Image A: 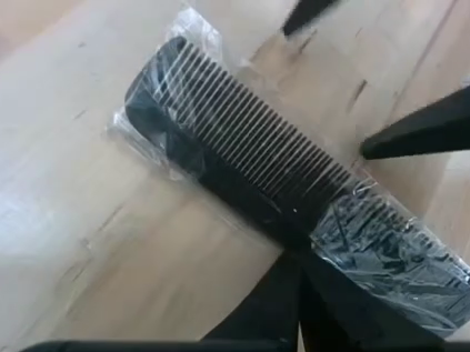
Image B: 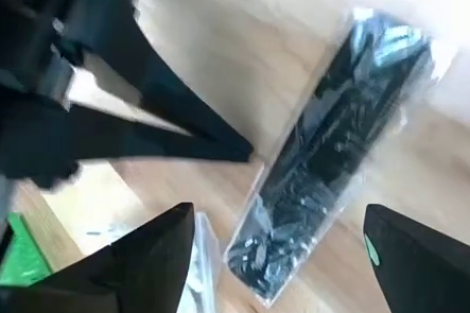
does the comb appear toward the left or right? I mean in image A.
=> right
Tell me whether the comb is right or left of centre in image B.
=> right
